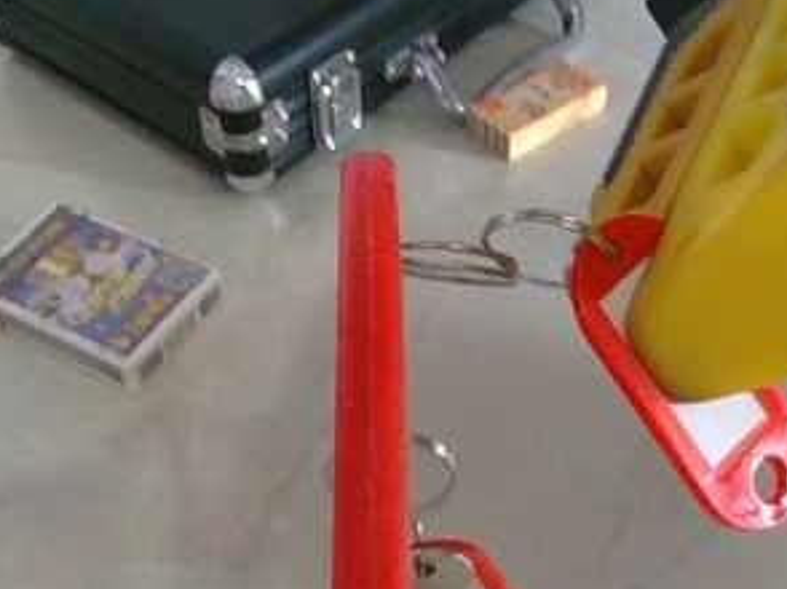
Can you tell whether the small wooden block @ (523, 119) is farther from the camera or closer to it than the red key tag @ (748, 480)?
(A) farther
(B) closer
A
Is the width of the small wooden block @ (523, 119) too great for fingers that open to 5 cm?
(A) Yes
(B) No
B
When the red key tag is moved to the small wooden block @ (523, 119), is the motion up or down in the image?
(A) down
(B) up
B
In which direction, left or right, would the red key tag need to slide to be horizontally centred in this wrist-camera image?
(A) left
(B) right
A
